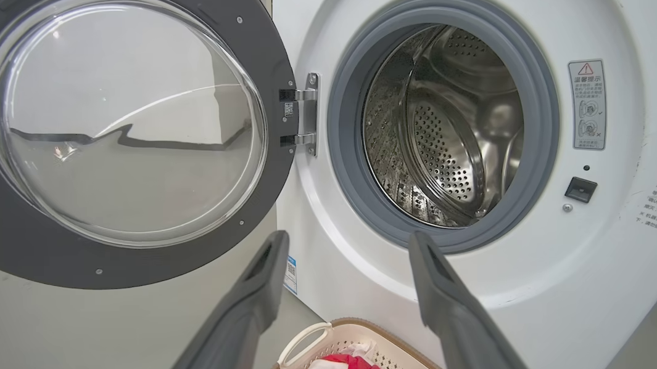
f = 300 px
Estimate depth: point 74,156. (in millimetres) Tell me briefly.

Depth: 383 millimeters.

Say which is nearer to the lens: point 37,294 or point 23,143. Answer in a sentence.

The closer one is point 23,143.

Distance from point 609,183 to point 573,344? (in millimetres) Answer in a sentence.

That's roughly 187 millimeters.

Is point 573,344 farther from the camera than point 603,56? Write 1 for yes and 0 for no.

1

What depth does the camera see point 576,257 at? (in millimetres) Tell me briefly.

Roughly 303 millimeters.

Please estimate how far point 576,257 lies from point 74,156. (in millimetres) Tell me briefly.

Straight line: 599 millimeters.

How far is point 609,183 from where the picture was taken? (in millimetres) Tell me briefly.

Somewhere near 276 millimeters.

